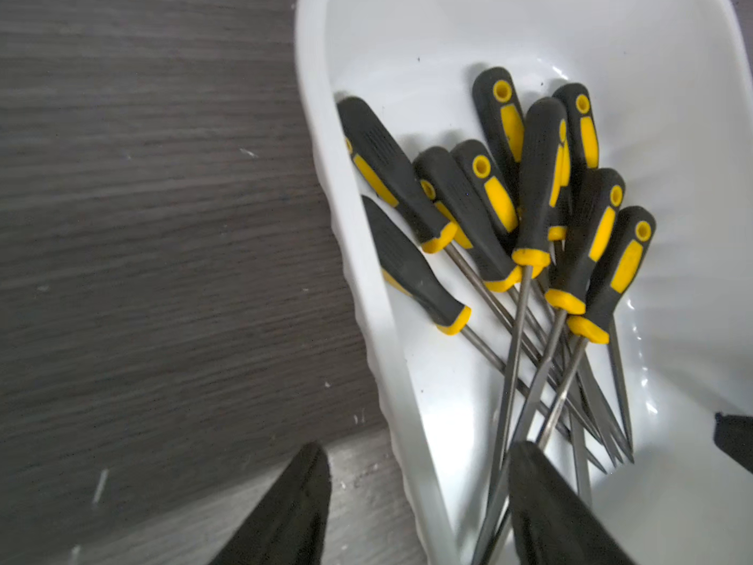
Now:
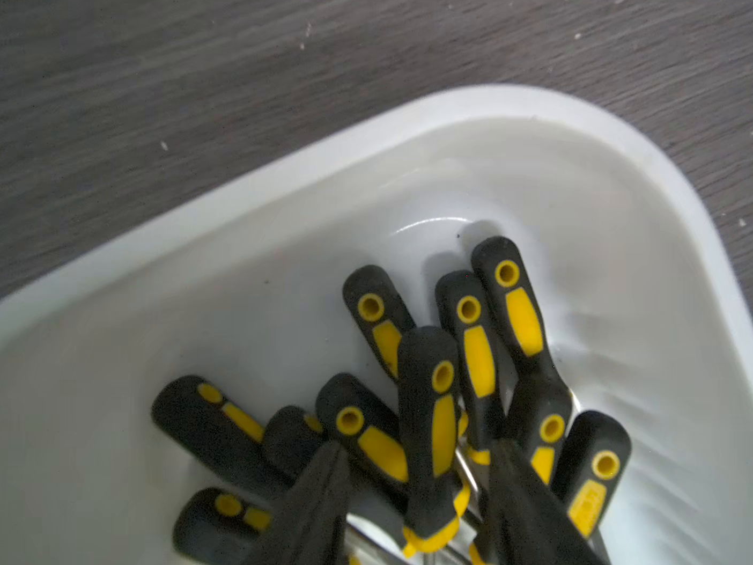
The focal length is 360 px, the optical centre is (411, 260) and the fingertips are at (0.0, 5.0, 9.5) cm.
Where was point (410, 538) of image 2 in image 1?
[522, 254]
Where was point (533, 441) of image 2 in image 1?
[605, 196]
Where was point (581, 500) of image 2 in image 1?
[627, 253]
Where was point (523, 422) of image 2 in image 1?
[598, 184]
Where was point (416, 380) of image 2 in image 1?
[547, 129]
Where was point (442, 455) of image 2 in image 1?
[555, 189]
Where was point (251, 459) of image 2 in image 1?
[409, 172]
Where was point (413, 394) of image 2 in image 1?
[544, 138]
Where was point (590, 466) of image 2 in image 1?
[633, 229]
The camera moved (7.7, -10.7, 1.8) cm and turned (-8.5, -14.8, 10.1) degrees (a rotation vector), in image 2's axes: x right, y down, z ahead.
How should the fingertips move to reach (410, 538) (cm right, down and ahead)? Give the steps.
Match in image 1: (522, 254)
Lens distortion: small
With the camera's turn undone = (522, 254) rotated by (8.5, 14.8, -10.1) degrees = (630, 164)
Disparity in y = 164 - 538 = -374 px
Pixels from centre = 164 - 260 = -96 px
Depth = (focal length × move down - pixels from centre × move ahead) / disparity = (360 × (-10.7) - (-96) × 1.8) / (-374) = (-3852 - (-172.8)) / (-374) = -3679.2 / (-374) = 9.8 cm
Right of the camera ≈ 0.0 cm
Down from the camera ≈ 7.1 cm
Offset = (right, down, depth) - fingertips = (0.0, 7.1, 9.8) - (0.0, 5.0, 9.5) = (0.0, 2.1, 0.3) cm
Between the fingers? no
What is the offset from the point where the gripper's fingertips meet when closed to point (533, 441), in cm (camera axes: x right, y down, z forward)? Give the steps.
Match in image 1: (605, 196)
Lens distortion: small
With the camera's turn undone = (605, 196) rotated by (8.5, 14.8, -10.1) degrees = (738, 67)
Disparity in y = 67 - 441 = -374 px
Pixels from centre = 67 - 260 = -193 px
Depth = (focal length × move down - pixels from centre × move ahead) / disparity = (360 × (-10.7) - (-193) × 1.8) / (-374) = (-3852 - (-347.4)) / (-374) = -3504.6 / (-374) = 9.4 cm
Right of the camera ≈ 3.2 cm
Down from the camera ≈ 4.4 cm
Offset = (right, down, depth) - fingertips = (3.2, 4.4, 9.4) - (0.0, 5.0, 9.5) = (3.2, -0.6, -0.1) cm
Between the fingers? maybe
